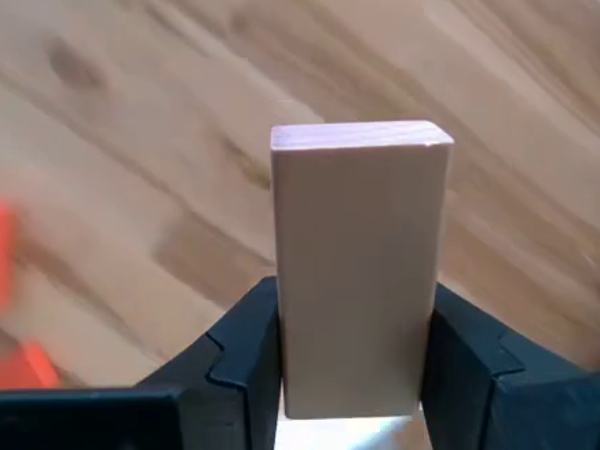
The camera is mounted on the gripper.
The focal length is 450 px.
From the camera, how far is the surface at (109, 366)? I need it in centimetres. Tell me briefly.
Maybe 28.4 cm.

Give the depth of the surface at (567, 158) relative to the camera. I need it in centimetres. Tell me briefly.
28.9 cm.

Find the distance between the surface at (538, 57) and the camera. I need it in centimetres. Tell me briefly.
About 28.1 cm from the camera.

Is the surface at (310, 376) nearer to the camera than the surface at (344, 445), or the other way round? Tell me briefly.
That would be the surface at (310, 376).

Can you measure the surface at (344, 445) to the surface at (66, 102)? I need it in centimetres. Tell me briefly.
About 28.0 cm apart.

